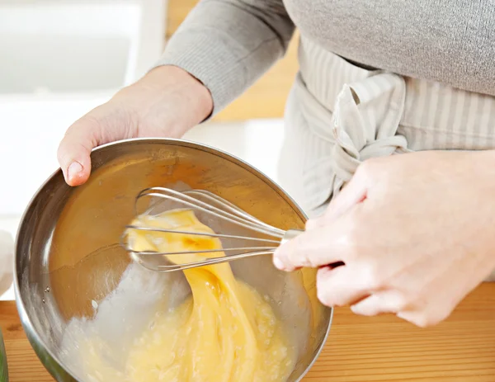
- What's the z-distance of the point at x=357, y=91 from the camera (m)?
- 0.670 m.
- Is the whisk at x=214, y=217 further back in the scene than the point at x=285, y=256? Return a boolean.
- True
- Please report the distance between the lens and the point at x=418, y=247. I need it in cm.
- 54.2 cm.
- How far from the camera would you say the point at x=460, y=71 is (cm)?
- 64.2 cm.
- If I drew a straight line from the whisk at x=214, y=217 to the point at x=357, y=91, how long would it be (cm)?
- 16.1 cm.
